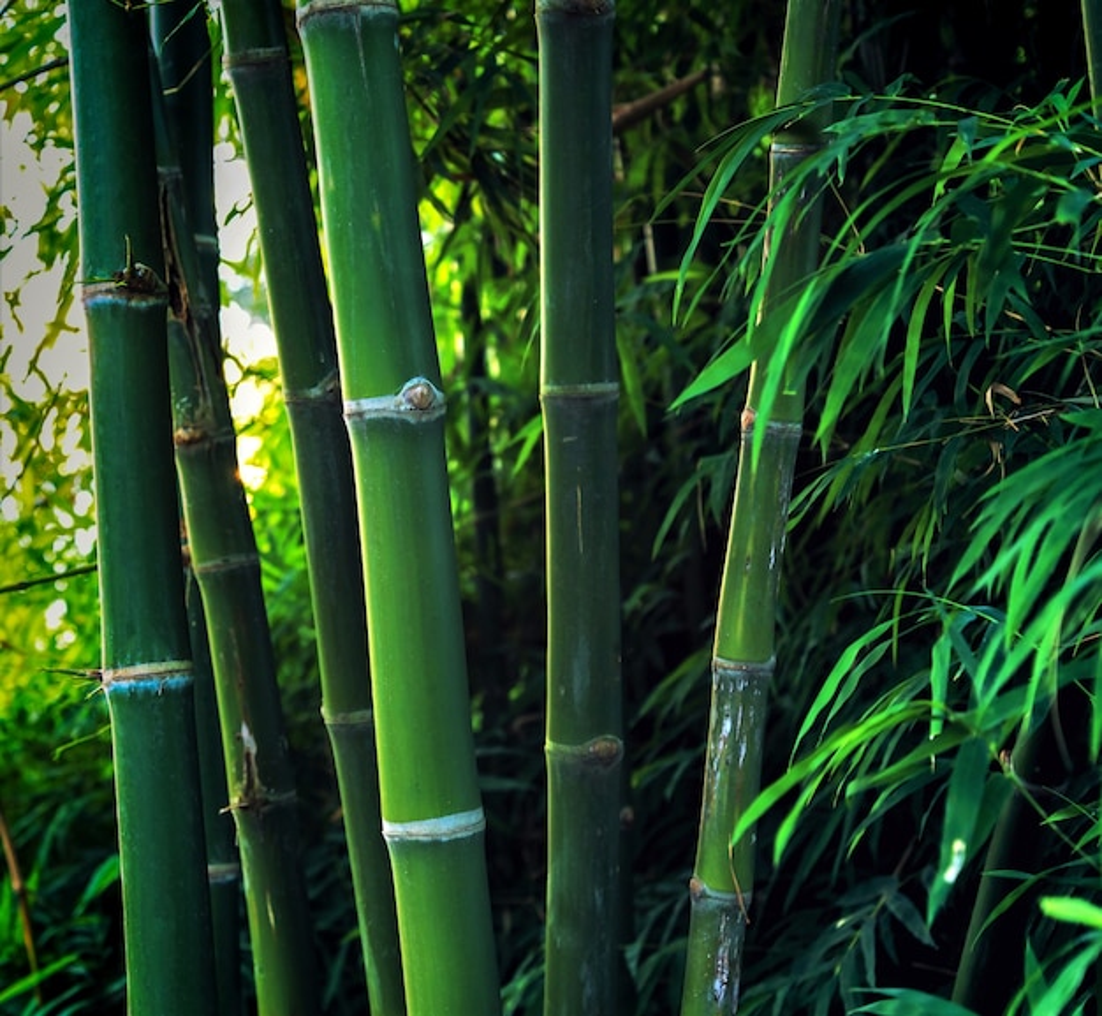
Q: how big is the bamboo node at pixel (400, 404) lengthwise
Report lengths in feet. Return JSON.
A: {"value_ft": 0.3}
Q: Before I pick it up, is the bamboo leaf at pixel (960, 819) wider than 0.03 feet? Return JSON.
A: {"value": true}
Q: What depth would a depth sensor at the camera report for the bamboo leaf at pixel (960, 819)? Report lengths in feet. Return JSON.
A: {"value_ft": 4.9}
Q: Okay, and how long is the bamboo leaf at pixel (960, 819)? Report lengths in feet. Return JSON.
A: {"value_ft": 0.5}
